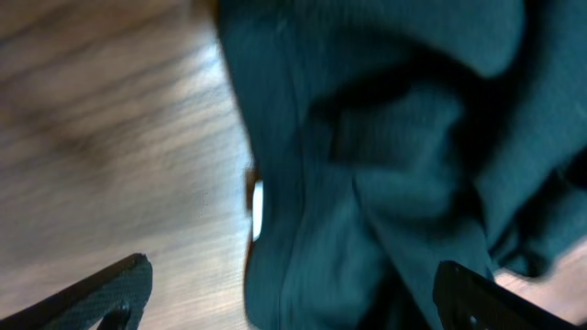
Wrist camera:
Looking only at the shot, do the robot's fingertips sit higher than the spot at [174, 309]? yes
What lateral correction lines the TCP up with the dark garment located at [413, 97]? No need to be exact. 4 cm to the right
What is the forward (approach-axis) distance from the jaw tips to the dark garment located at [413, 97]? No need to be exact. 4 cm
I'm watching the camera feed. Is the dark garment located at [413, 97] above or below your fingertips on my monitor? above
